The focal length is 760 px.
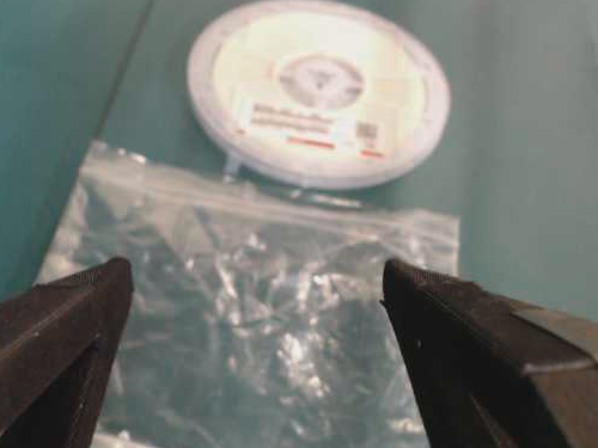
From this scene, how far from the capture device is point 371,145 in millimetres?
481

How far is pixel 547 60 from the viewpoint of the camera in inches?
22.50

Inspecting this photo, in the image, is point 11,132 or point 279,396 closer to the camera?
point 279,396

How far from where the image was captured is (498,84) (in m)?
0.546

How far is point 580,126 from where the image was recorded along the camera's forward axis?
0.531 meters

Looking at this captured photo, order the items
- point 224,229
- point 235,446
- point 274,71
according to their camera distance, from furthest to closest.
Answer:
point 274,71 > point 224,229 > point 235,446

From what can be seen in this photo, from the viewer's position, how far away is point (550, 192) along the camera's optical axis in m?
0.486

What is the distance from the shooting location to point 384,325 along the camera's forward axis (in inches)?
15.82

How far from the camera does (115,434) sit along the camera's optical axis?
347 millimetres

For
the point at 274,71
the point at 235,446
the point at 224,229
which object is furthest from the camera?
the point at 274,71

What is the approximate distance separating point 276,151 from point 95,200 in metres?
0.113

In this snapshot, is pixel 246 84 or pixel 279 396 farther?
pixel 246 84

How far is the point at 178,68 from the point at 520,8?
281mm

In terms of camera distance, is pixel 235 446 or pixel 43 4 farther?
pixel 43 4

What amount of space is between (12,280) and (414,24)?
34.8 centimetres

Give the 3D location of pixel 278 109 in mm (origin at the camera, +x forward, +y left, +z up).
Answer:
(488, 13, 73)

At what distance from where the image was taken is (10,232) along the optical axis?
16.23 inches

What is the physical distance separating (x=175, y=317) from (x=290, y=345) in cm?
6.1

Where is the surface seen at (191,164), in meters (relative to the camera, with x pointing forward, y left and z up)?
(0.459, 0.065, 0.036)

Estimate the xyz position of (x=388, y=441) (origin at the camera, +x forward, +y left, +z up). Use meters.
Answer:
(0.362, -0.043, -0.104)

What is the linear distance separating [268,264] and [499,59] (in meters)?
0.264

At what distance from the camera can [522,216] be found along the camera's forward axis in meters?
0.470

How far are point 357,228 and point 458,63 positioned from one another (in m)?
0.182
